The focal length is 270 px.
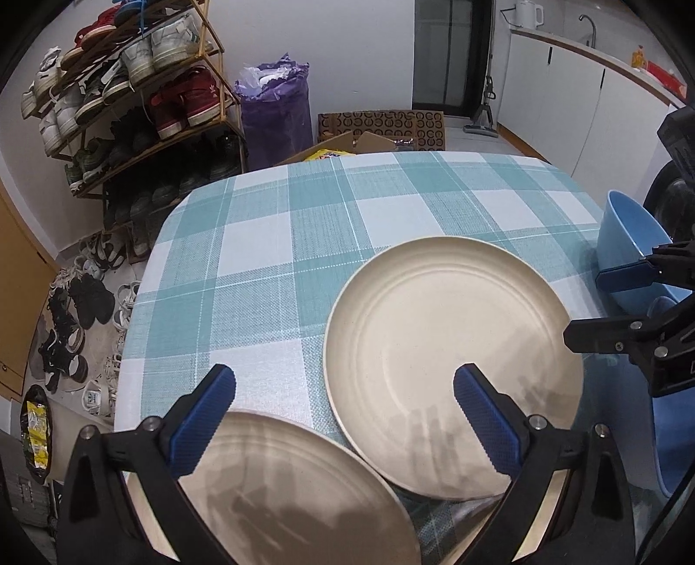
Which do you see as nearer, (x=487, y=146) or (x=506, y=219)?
(x=506, y=219)

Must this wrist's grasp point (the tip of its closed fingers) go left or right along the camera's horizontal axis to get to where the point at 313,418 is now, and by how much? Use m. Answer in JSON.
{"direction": "left", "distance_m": 0.020}

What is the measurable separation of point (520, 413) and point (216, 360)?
0.643ft

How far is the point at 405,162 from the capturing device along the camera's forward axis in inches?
13.03

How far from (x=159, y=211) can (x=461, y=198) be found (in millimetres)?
888

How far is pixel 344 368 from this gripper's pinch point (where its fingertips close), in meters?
0.037

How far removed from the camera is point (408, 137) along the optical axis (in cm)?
86.4

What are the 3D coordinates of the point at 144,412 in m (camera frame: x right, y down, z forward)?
(-0.165, 0.102, 0.155)

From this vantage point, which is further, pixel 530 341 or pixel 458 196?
pixel 458 196

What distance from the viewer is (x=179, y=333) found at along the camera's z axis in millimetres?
198

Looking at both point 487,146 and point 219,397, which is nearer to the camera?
point 219,397

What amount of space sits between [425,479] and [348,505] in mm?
48

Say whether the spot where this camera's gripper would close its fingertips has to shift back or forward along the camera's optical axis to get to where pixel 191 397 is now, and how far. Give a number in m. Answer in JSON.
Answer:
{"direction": "back", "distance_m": 0.055}

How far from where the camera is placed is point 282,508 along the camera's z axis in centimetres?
11.9

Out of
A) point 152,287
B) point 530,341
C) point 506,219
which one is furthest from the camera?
point 506,219

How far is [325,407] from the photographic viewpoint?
0.536 ft

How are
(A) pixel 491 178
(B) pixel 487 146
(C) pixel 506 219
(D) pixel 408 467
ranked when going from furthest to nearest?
(B) pixel 487 146, (A) pixel 491 178, (C) pixel 506 219, (D) pixel 408 467

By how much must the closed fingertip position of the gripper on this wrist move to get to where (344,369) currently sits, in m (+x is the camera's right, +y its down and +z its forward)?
(0.000, 0.016, 0.033)

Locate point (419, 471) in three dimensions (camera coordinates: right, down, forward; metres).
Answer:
(0.044, 0.107, 0.125)

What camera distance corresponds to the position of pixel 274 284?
0.732ft

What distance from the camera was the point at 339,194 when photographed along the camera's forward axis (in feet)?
0.957

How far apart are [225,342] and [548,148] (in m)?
1.777

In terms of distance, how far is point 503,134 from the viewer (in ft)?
4.687

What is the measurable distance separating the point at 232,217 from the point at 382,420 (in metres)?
0.259

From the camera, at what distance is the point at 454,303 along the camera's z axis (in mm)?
202

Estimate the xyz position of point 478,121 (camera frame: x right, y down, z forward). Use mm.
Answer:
(909, -1138, 1397)

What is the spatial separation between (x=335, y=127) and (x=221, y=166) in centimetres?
41.2
